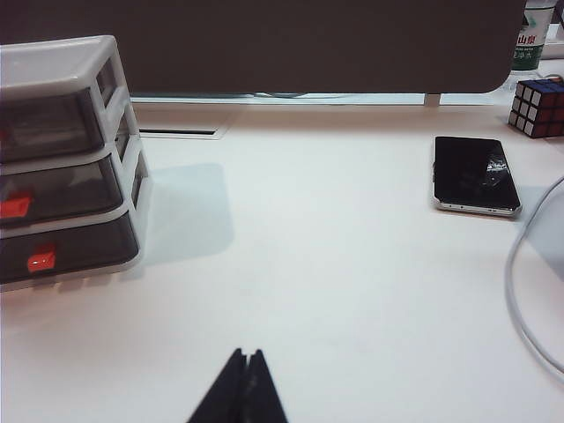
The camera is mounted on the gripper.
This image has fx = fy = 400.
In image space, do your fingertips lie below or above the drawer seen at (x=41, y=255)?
below
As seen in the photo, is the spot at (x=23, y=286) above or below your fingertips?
above
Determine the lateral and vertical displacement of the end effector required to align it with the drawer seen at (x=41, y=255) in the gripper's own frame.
18.2cm to the left, then 10.8cm down
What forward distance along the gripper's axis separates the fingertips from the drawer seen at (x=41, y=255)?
17.8cm
